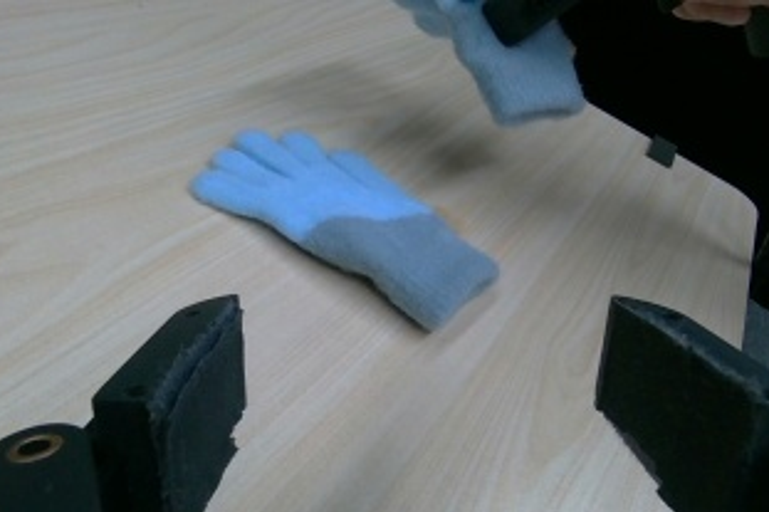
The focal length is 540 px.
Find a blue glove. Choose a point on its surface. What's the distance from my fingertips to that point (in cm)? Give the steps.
Where the fingertips would meet: pixel (424, 327), depth ≈ 11.2 cm
Blue glove: pixel (315, 191), depth ≈ 23.9 cm
Ahead = object depth − fingertip depth = 23.9 − 11.2 = 12.7 cm
Right of the fingertips ≈ -3.7 cm
Down from the fingertips ≈ -5.3 cm
Distance = √(ahead² + right² + down²) = √(12.7² + (-3.7)² + (-5.3)²) = 14.3 cm
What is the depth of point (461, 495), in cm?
17.1
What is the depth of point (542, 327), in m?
0.24
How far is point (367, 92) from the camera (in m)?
0.34
